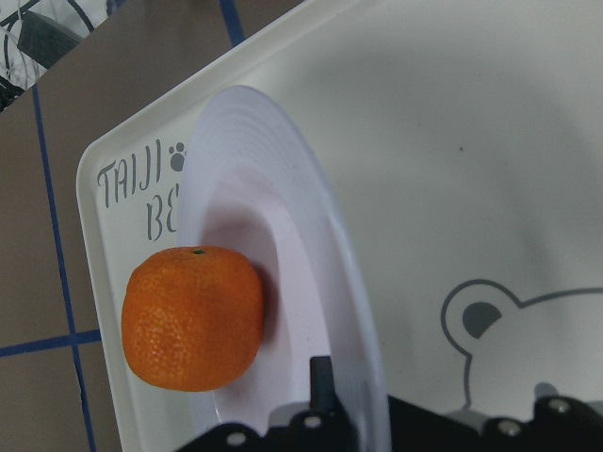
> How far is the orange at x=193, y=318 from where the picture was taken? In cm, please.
18.7 centimetres
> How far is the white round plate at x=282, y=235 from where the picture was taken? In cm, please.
20.0 centimetres
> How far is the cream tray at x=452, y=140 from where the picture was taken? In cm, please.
19.5 centimetres
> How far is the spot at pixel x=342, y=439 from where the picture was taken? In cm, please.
10.8 centimetres
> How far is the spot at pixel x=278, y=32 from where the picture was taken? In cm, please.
24.0 centimetres
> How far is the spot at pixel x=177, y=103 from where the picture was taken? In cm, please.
28.7 centimetres
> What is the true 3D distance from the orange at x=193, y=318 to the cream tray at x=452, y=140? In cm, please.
13.8 centimetres
